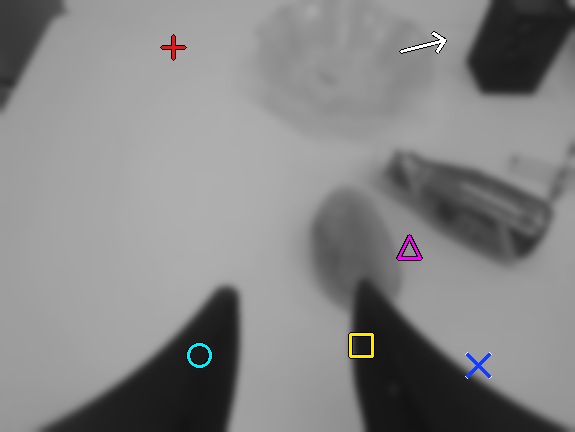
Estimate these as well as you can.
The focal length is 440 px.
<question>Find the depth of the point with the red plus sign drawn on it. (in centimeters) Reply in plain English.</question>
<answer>Looks like 60.2 centimetres.</answer>
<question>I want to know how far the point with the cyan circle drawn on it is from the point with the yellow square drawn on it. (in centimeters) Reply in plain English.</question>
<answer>Straight line: 4.1 centimetres.</answer>
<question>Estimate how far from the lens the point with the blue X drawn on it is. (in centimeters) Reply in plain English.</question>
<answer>35.5 centimetres or so.</answer>
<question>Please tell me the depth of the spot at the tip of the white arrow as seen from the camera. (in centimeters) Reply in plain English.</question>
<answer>It's roughly 64.1 centimetres from the lens.</answer>
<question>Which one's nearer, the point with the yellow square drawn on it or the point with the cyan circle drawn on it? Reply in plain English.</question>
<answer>The point with the cyan circle drawn on it, it seems.</answer>
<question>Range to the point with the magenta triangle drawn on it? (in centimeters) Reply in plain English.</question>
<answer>Somewhere near 42.1 centimetres.</answer>
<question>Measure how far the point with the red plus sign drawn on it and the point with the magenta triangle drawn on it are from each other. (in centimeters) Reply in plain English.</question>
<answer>approx 41.0 centimetres</answer>
